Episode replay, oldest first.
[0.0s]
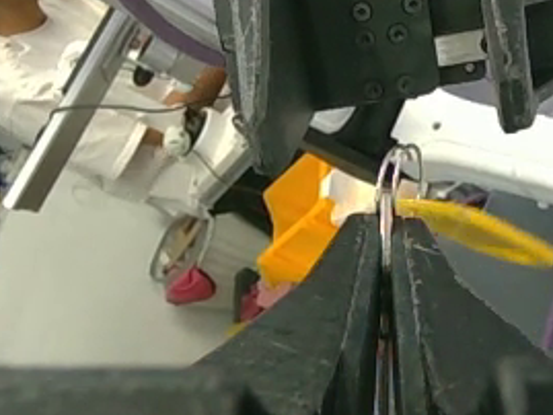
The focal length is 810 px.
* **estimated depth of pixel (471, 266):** 0.81 m
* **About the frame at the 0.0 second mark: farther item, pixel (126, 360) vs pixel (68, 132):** Pixel (126, 360)
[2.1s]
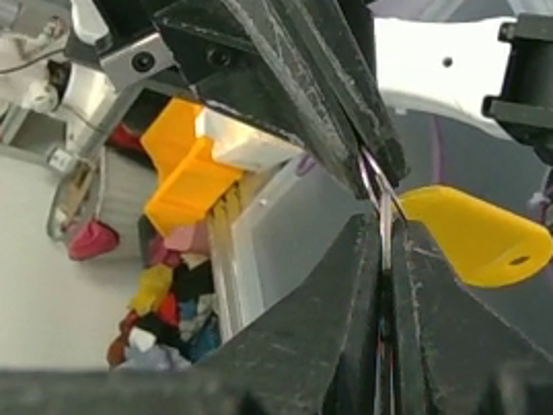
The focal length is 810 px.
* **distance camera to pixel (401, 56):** 0.49 m
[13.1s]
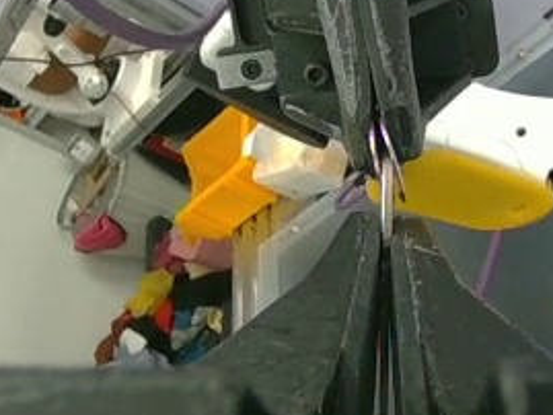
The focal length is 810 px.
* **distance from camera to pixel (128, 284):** 2.93 m
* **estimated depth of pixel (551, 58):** 0.73 m
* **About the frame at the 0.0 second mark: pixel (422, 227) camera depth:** 0.13 m
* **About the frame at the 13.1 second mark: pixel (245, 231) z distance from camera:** 1.06 m
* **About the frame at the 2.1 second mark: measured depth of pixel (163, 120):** 1.07 m
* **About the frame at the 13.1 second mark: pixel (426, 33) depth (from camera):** 0.21 m
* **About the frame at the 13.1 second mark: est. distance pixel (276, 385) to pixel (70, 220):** 2.90 m
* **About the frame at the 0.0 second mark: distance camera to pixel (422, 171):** 0.60 m
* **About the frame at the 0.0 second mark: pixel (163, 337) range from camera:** 2.83 m
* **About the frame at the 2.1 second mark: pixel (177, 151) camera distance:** 1.04 m
